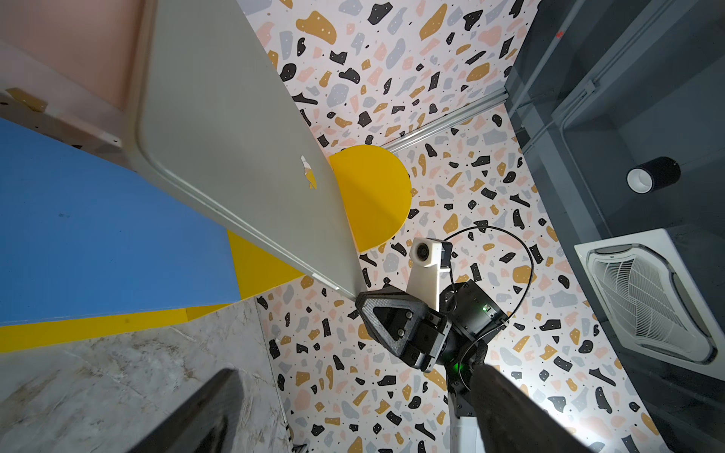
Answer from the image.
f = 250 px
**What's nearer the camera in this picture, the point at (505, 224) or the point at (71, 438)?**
The point at (71, 438).

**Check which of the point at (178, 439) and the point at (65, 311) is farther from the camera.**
The point at (65, 311).

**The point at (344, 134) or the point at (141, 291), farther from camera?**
The point at (344, 134).

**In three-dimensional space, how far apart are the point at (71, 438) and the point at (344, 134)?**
69.9 cm.

